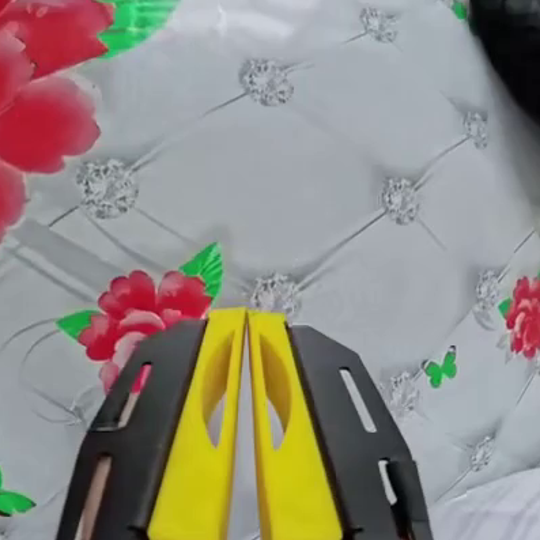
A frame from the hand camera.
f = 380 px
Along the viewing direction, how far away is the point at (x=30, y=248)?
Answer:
0.177 m
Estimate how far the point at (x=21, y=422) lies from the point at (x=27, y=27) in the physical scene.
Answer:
0.229 m
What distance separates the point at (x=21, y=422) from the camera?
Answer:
0.169 m
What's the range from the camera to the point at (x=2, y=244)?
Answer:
0.172 m
